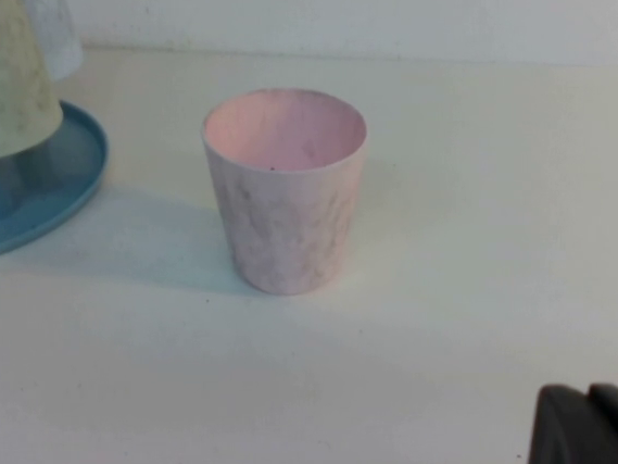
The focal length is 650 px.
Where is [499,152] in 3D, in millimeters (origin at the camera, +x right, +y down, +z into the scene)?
(139, -58, 482)

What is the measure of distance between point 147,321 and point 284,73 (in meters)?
0.309

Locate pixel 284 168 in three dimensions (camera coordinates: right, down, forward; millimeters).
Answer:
(-14, -36, 377)

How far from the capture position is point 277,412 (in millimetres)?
297

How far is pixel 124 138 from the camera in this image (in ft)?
1.577

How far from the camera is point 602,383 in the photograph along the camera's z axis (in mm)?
322

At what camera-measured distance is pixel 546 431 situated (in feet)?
0.345

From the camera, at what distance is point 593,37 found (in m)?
0.597

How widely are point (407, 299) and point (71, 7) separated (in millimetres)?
410

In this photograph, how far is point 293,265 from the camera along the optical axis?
13.30 inches

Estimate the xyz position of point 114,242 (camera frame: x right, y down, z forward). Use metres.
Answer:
(-0.114, 0.006, 0.384)

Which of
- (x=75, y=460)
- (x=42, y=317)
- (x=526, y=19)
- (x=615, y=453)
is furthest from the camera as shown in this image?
(x=526, y=19)

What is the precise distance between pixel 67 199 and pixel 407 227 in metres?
0.214

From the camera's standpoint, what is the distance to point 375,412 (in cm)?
30.0

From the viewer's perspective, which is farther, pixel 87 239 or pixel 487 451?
pixel 87 239

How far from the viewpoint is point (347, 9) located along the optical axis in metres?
0.578

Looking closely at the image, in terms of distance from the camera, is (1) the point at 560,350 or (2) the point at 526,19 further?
(2) the point at 526,19

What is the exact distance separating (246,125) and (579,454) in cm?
28.6

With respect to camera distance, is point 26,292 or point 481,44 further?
point 481,44

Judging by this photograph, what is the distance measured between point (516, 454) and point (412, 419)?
0.047 metres

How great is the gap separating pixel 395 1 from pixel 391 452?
41.5 cm

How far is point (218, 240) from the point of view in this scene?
0.389m

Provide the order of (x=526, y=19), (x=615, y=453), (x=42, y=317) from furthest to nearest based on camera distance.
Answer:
(x=526, y=19) > (x=42, y=317) > (x=615, y=453)
